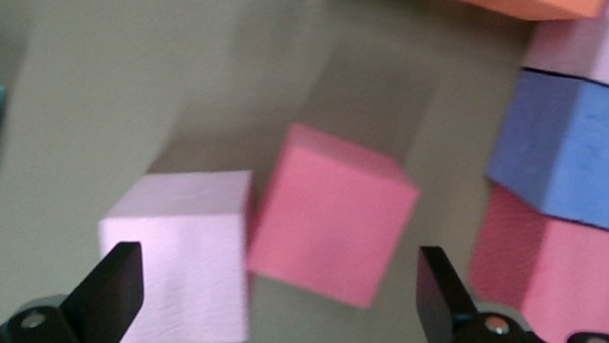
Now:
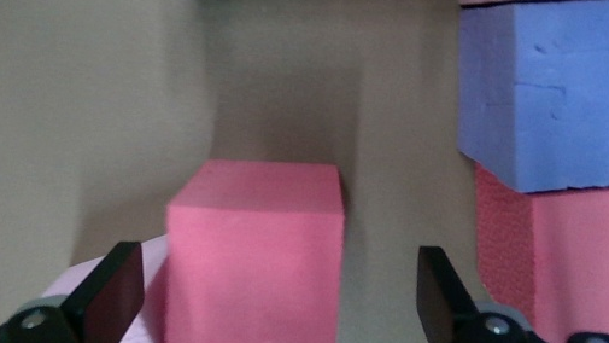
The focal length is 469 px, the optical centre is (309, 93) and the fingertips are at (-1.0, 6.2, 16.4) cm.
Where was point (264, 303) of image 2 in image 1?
[337, 239]
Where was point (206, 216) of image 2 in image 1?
[321, 162]
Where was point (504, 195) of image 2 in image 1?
[517, 215]
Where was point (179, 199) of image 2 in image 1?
[297, 143]
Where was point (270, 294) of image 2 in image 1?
[344, 233]
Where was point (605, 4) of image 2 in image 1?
out of view
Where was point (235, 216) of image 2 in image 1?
[342, 168]
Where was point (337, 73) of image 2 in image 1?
[412, 87]
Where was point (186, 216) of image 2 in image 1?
[304, 157]
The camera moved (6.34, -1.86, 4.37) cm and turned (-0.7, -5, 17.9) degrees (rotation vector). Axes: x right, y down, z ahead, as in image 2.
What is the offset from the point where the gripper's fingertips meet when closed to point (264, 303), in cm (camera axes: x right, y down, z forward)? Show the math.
In image 1: (337, 239)
Lens distortion: small
Without the rotation = (337, 239) rotated by (0.7, 5, -17.9) degrees = (421, 213)
Parallax in x = 421 - 264 = 157 px
Pixels from centre = 421 - 309 = 112 px
Depth = (focal length * move right - pixels from centre * move ahead) / parallax = (469 * 6.34 - 112 * 4.37) / 157 = (2973.46 - 489.44) / 157 = 2484.02 / 157 = 15.8 cm
Right of the camera = (x - centre x) * depth / focal length = (264 - 309) * 15.8 / 469 = -1.5 cm
Down from the camera = (y - centre y) * depth / focal length = (303 - 93) * 15.8 / 469 = 7.1 cm
Offset = (right, down, depth) - fingertips = (-1.5, 7.1, 15.8) - (-1.0, 6.2, 16.4) = (-0.5, 0.9, -0.6) cm
Between the fingers? yes
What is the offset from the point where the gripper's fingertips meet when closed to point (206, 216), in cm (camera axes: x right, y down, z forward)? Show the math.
In image 1: (321, 162)
Lens distortion: small
Without the rotation = (321, 162) rotated by (0.7, 5, -17.9) degrees = (381, 143)
Parallax in x = 381 - 206 = 175 px
Pixels from centre = 381 - 309 = 72 px
Depth = (focal length * move right - pixels from centre * move ahead) / parallax = (469 * 6.34 - 72 * 4.37) / 175 = (2973.46 - 314.64) / 175 = 2658.82 / 175 = 15.2 cm
Right of the camera = (x - centre x) * depth / focal length = (206 - 309) * 15.2 / 469 = -3.3 cm
Down from the camera = (y - centre y) * depth / focal length = (216 - 93) * 15.2 / 469 = 4.0 cm
Offset = (right, down, depth) - fingertips = (-3.3, 4.0, 15.2) - (-1.0, 6.2, 16.4) = (-2.3, -2.2, -1.2) cm
Between the fingers? no
